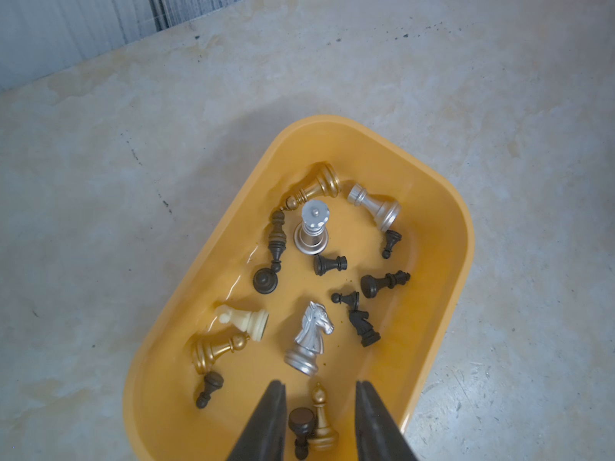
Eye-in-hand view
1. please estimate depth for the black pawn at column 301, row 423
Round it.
19 centimeters
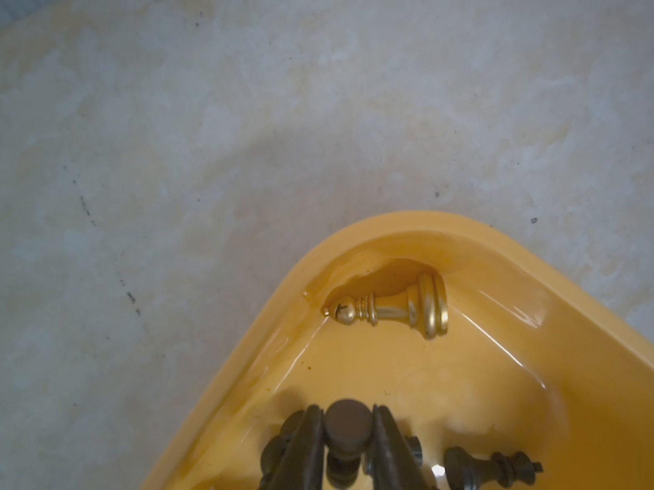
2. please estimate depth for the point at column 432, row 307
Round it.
11 centimeters
